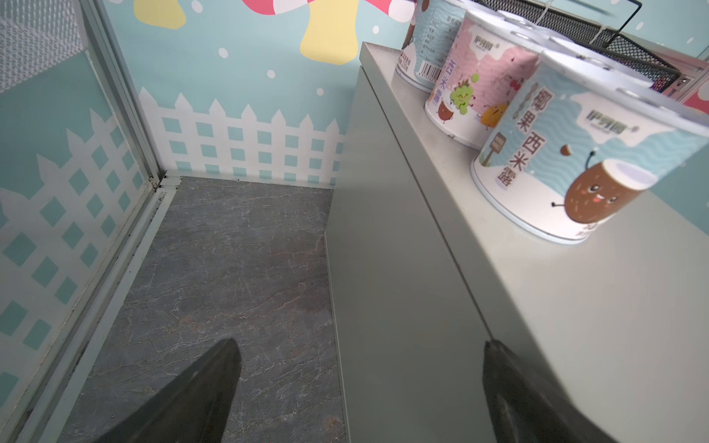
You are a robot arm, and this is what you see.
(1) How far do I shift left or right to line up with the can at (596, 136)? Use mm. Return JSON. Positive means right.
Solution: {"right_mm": 97}
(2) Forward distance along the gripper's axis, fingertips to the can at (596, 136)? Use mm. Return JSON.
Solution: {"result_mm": 40}
